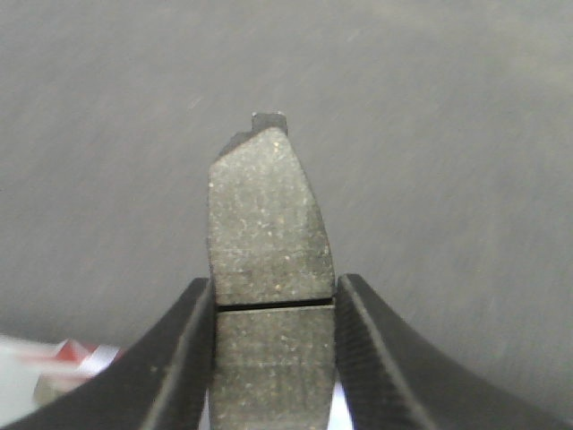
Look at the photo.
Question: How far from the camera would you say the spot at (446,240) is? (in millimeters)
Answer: 345 mm

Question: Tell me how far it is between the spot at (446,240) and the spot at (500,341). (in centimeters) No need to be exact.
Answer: 8 cm

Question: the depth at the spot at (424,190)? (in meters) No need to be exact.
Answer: 0.36 m

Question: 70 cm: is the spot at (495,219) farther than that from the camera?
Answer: no

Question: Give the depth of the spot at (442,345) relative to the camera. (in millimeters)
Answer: 313 mm

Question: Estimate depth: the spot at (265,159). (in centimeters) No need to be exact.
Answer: 13 cm

